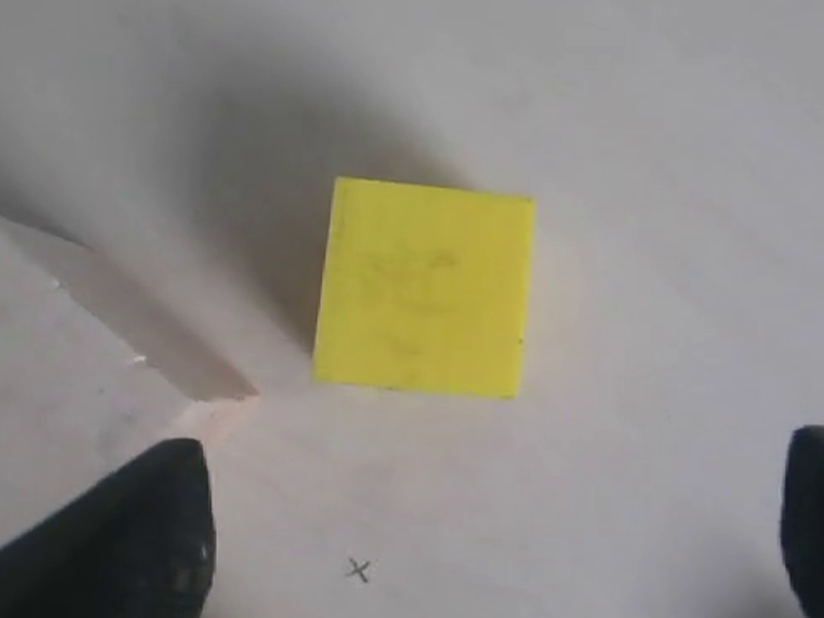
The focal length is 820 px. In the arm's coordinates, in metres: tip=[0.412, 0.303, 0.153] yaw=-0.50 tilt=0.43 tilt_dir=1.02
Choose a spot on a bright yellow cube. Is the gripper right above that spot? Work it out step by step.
Bright yellow cube: at (428, 262)
Spot straight below the gripper: (469, 392)
Error right in the picture ~ -0.014 m
Error up in the picture ~ 0.042 m
Picture right, in the arm's axes = (cos(yaw), sin(yaw)) = (cos(-0.50), sin(-0.50)) = (0.878, -0.479)
Picture up, in the arm's axes = (-sin(yaw), cos(yaw)) = (0.479, 0.878)
Move = error right * picture right + error up * picture up = -0.014 * (0.878, -0.479) + 0.042 * (0.479, 0.878) = (0.008, 0.044) m
Goal = tip + move = (0.412, 0.303) + (0.008, 0.044) = (0.420, 0.347) m
Distance to move = sqrt(0.008**2 + 0.044**2) = 0.045 m
Lined up (within 0.02 m)? 0.045 >= 0.02, so no
